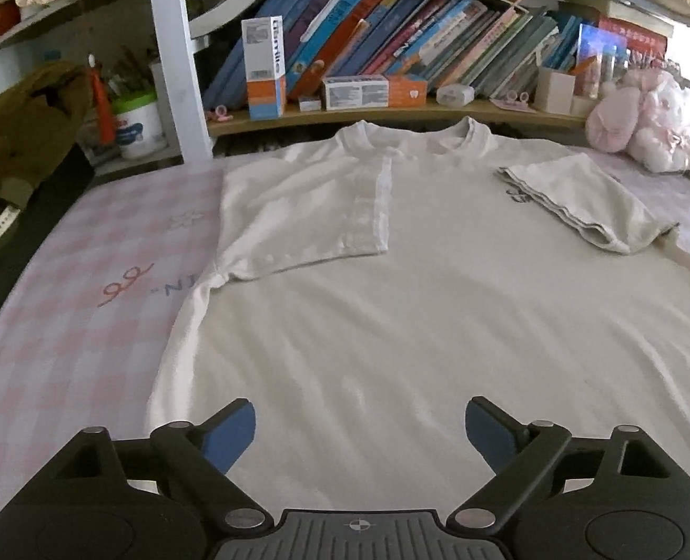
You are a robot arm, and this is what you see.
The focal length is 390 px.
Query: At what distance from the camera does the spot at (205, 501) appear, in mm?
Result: 62 mm.
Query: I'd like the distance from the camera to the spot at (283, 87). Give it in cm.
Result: 49.2 cm.
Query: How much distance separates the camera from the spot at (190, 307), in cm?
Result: 25.5 cm.
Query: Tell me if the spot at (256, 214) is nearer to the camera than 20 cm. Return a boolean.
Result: False
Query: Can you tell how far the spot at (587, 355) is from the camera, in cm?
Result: 22.3 cm.
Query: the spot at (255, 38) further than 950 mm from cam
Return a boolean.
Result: False
